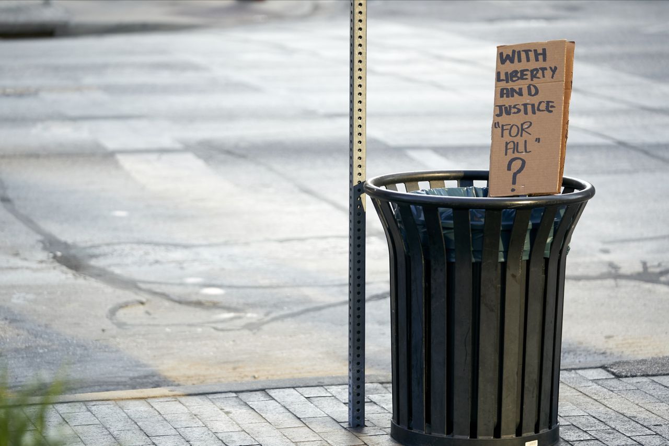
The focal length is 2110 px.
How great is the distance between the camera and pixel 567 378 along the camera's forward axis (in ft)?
35.1

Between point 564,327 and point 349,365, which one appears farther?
point 564,327

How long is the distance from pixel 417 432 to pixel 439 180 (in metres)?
1.28

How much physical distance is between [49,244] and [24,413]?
10.4 m

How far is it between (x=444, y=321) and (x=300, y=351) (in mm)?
3840

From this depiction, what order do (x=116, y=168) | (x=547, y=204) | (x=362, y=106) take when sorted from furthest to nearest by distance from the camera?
(x=116, y=168) → (x=362, y=106) → (x=547, y=204)

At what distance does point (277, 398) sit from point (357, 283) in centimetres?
103

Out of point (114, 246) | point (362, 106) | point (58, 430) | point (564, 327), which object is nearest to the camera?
point (58, 430)

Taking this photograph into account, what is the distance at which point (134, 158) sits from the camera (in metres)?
22.5

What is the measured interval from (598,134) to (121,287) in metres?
12.1

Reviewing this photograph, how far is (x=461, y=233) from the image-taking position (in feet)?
26.0

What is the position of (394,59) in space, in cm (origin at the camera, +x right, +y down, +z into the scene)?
(112, -302, 3903)

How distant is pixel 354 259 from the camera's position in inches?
365

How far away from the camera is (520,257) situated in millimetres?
8031

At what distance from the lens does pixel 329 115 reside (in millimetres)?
27766

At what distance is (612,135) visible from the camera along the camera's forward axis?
2512cm

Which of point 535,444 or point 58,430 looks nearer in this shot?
point 58,430

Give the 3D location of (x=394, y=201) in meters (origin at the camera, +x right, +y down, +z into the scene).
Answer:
(0.23, -0.08, 8.05)

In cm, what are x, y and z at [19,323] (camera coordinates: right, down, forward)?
(-189, 60, 1263)

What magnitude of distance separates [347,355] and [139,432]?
8.85 feet

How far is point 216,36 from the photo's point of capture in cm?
4712

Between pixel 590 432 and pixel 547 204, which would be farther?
pixel 590 432

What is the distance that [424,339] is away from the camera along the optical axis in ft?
27.4
